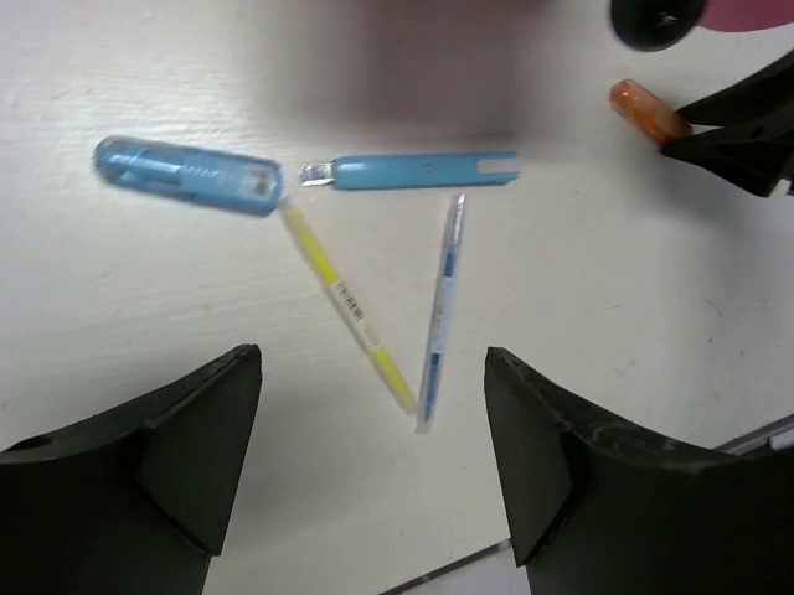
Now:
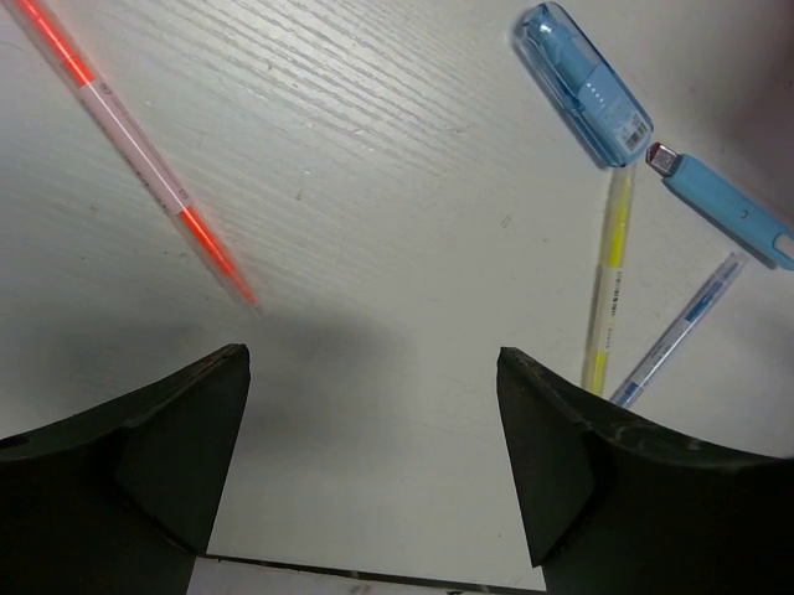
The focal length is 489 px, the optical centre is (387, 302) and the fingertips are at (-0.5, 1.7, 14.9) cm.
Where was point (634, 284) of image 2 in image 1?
[371, 279]
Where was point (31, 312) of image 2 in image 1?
out of view
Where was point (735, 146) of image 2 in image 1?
[386, 120]
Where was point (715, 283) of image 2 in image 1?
[451, 231]
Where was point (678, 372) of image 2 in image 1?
[472, 317]
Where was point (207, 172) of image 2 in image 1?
out of view
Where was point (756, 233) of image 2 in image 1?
[455, 173]
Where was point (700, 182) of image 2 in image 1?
[365, 172]
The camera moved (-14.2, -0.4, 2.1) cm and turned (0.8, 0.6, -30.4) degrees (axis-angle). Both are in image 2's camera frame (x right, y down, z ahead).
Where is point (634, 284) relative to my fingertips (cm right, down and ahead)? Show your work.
Match in image 1: (371, 279)
Lens distortion: small
Without the rotation = (371, 279) rotated by (-0.8, -0.6, 30.4) degrees = (378, 279)
Disparity in x = 378 - 634 = -256 px
Pixels from centre = 378 - 387 = -9 px
Depth = (focal length * move right - pixels from centre * move ahead) / disparity = (489 * (-14.2) - (-9) * 2.1) / (-256) = (-6943.8 - (-18.9)) / (-256) = -6924.9 / (-256) = 27.1 cm
Right of the camera: about 13.9 cm
Down from the camera: about -1.0 cm
From the fingertips = (right, down, depth) - fingertips = (13.9, -1.0, 27.1) - (-0.5, 1.7, 14.9) = (14.4, -2.7, 12.2) cm
Between the fingers? no
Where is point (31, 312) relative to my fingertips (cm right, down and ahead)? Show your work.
Match in image 1: out of view, so can't triangulate
Estimated depth: about 17.6 cm
Right of the camera: about -13.0 cm
Down from the camera: about 0.4 cm
From the fingertips = (right, down, depth) - fingertips = (-13.0, 0.4, 17.6) - (-0.5, 1.7, 14.9) = (-12.5, -1.3, 2.7) cm
Between the fingers? no
